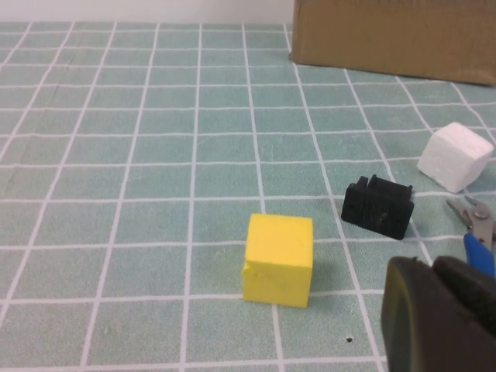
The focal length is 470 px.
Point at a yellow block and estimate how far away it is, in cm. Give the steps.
Position in the image: (279, 260)
Edges: (273, 303), (284, 216)
Span in the image = sqrt((284 - 273)^2 + (303 - 216)^2) = 88 px
Real span: about 4.8 cm
Depth = focal length * real span / span in the image = 470 * 4.8 / 88 = 25.6 cm
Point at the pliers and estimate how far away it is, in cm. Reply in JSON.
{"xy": [477, 233], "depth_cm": 29.2}
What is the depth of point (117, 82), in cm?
44.8
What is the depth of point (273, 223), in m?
0.257
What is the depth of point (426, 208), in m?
0.320
